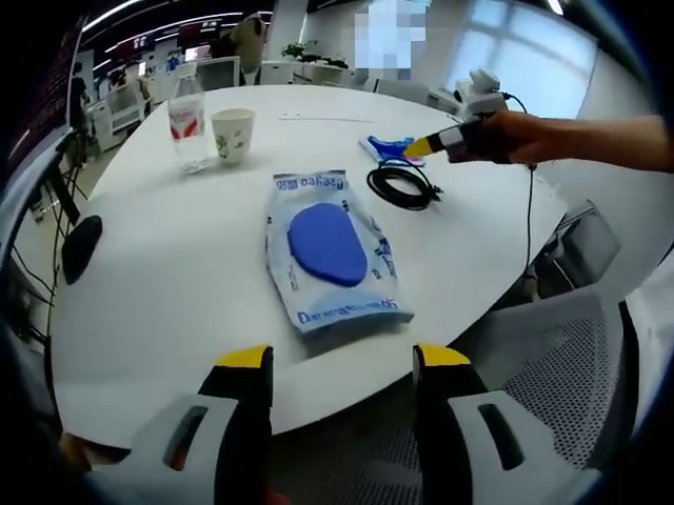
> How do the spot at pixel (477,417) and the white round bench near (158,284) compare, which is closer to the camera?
The spot at pixel (477,417).
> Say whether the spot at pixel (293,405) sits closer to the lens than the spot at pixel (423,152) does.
Yes.
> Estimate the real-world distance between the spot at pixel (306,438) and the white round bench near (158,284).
~18.9 cm.
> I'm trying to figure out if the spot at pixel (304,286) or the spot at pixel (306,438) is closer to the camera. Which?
The spot at pixel (306,438).
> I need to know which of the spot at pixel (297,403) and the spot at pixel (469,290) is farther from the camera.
The spot at pixel (469,290).
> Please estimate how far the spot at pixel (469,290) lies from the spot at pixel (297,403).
~22.3 cm.
